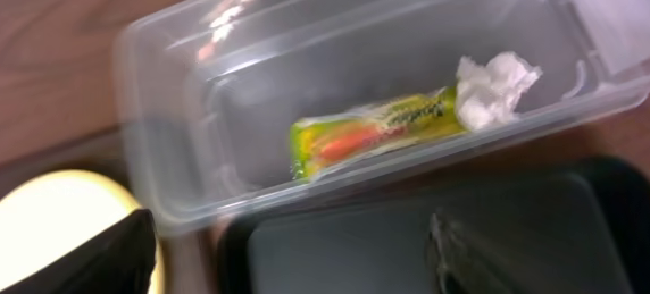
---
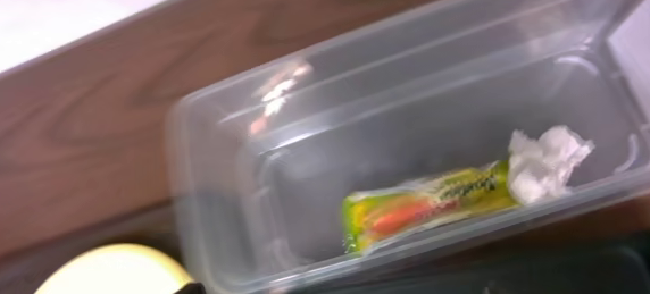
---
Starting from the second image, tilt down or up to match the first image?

down

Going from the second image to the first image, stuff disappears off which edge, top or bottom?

top

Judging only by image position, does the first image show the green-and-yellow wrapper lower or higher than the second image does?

higher

